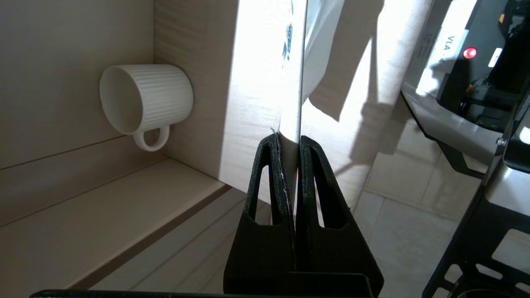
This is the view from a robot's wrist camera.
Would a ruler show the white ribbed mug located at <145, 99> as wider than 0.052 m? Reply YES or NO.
YES.
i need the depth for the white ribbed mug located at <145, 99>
0.332 m.
